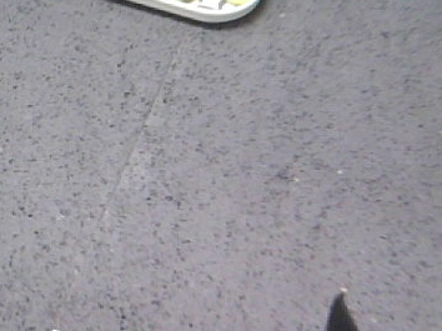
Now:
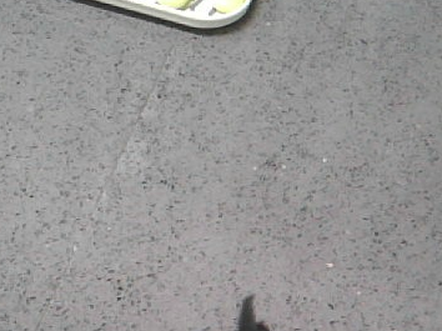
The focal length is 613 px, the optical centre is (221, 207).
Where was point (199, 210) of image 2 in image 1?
[206, 229]
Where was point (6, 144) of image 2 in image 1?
[3, 157]
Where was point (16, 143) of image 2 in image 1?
[14, 155]
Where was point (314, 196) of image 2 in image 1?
[328, 213]
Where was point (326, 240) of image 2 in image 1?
[340, 262]
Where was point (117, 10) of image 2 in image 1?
[120, 2]
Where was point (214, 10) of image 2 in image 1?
[224, 1]
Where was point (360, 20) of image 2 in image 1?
[381, 9]
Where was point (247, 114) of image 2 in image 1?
[258, 119]
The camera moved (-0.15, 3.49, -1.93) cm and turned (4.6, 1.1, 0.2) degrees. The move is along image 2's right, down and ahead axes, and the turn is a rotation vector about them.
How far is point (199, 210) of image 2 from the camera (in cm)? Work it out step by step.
Match in image 1: (206, 229)
Lens distortion: small
With the camera's turn undone = (206, 229) rotated by (-4.6, -1.1, -0.2) degrees = (194, 279)
Shift in y = 279 - 210 = 69 px
Pixels from centre = 279 - 207 = 72 px
Depth = (focal length * move down - pixels from centre * move ahead) / shift = (613 * 3.49 - 72 * (-1.93)) / 69 = (2139.37 - (-138.96)) / 69 = 2278.33 / 69 = 33.0 cm
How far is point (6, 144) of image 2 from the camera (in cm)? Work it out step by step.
Match in image 1: (3, 157)
Lens distortion: small
With the camera's turn undone = (3, 157) rotated by (-4.6, -1.1, -0.2) degrees = (-10, 207)
Shift in y = 207 - 144 = 63 px
Pixels from centre = 207 - 207 = 0 px
Depth = (focal length * move down - pixels from centre * move ahead) / shift = (613 * 3.49 - 0 * (-1.93)) / 63 = (2139.37 - 0) / 63 = 2139.37 / 63 = 34.0 cm
